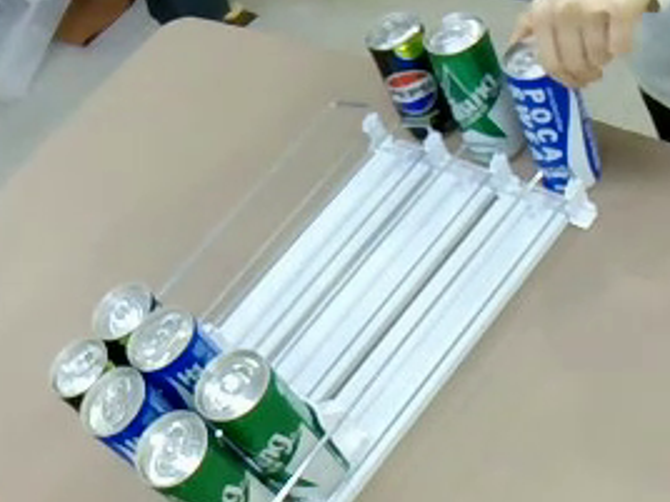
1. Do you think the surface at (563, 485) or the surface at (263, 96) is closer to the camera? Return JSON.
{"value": "surface at (563, 485)"}
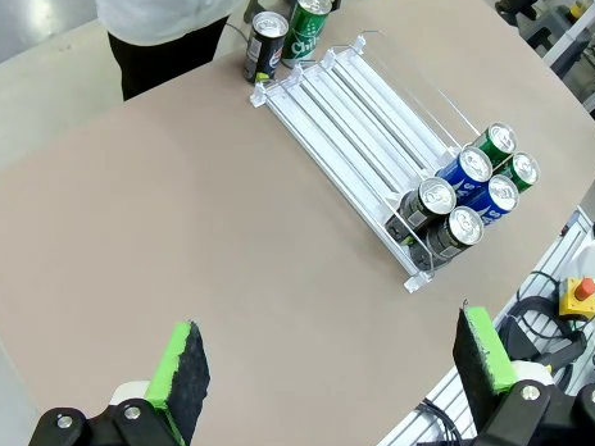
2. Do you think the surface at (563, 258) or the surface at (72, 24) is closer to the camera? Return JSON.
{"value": "surface at (563, 258)"}
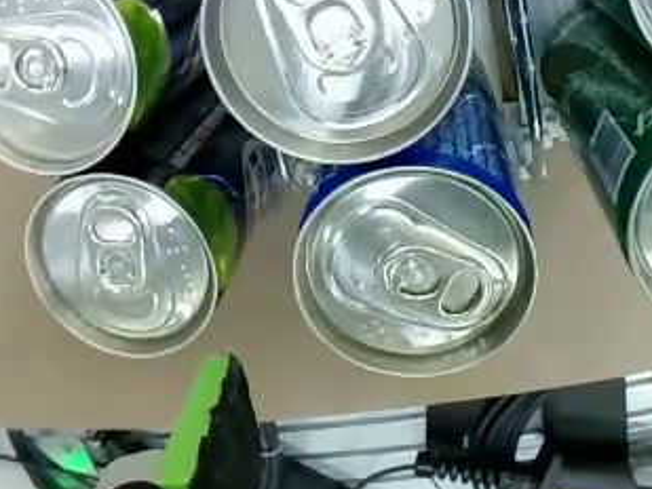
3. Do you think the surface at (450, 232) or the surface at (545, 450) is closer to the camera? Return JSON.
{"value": "surface at (450, 232)"}
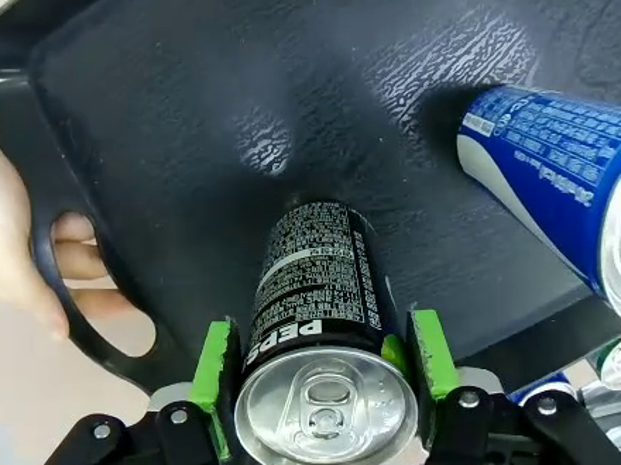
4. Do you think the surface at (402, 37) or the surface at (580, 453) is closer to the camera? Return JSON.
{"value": "surface at (580, 453)"}
